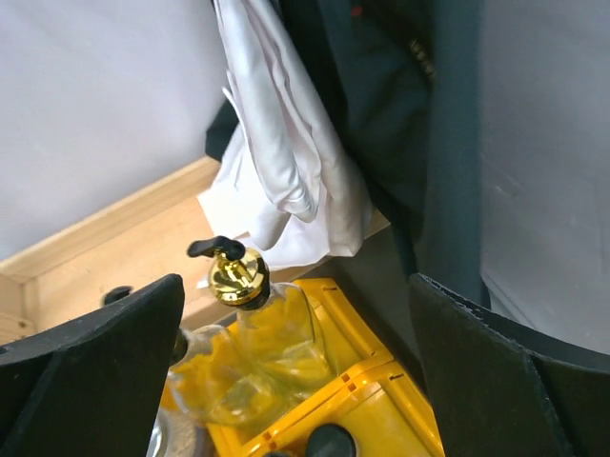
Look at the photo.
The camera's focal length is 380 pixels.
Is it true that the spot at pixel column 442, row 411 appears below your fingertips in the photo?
yes
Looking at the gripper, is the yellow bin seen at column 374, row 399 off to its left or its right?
right
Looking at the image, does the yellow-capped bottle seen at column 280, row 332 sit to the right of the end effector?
no
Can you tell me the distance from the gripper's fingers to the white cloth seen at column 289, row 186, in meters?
0.110
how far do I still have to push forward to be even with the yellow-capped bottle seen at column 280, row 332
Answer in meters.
0.036
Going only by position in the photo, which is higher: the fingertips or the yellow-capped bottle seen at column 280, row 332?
the fingertips
